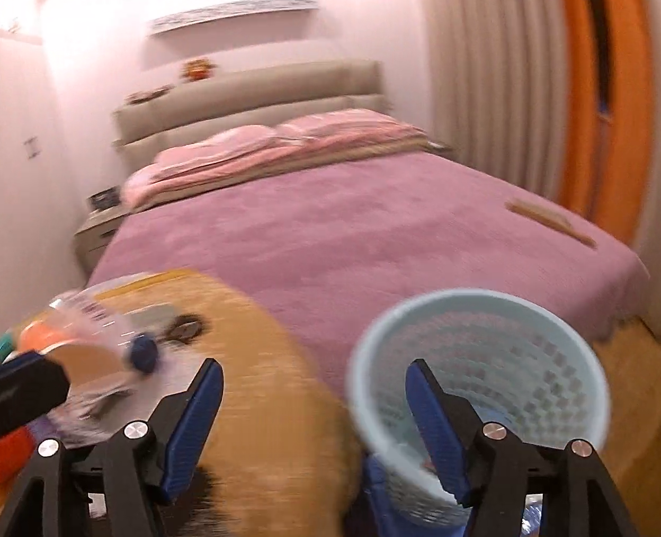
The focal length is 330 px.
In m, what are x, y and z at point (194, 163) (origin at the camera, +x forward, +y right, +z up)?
(1.494, -0.681, 0.541)

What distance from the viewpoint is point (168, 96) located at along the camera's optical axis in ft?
5.64

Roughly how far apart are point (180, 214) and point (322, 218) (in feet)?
2.19

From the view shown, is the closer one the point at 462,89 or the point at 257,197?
the point at 257,197

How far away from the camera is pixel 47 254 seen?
4.524ft

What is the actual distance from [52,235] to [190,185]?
3.405 feet

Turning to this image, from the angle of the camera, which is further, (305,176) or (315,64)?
(315,64)

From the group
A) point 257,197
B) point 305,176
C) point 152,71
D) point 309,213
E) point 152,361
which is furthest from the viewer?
point 152,71

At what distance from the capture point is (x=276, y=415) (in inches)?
9.23

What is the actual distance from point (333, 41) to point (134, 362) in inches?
100.52

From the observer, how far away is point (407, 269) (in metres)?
0.75

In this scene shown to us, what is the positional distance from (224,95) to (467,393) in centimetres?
212.0

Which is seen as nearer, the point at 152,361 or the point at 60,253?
the point at 152,361

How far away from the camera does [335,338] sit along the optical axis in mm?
577

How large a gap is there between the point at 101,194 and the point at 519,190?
2.60 m

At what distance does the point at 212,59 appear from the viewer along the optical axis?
1833 mm

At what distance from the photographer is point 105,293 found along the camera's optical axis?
0.41 metres

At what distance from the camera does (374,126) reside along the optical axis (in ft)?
5.80

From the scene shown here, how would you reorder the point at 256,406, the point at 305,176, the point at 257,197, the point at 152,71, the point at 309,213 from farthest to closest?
the point at 152,71, the point at 305,176, the point at 257,197, the point at 309,213, the point at 256,406

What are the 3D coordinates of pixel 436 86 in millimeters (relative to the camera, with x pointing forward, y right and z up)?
(2209, 851, 1456)

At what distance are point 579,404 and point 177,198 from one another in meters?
1.65

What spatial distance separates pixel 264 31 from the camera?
1.85 metres

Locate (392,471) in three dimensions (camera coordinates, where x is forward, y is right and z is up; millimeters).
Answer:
(205, 48, -149)
